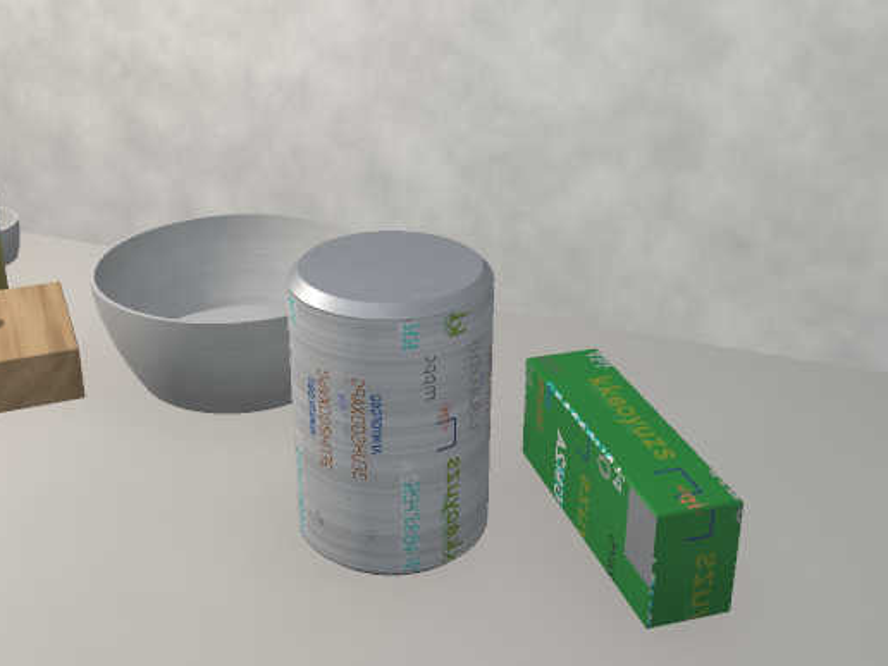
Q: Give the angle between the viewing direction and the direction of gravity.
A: 64°
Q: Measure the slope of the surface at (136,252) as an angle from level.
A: 81°
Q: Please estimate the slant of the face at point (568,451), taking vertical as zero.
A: 0°
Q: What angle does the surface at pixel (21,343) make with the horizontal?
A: 0°
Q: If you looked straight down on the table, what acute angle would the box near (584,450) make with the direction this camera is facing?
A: 18°
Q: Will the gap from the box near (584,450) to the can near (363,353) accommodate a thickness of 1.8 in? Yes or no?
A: no
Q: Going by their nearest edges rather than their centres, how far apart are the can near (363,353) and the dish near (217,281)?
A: 1.9 in
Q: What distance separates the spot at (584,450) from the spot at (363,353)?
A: 4.0 in
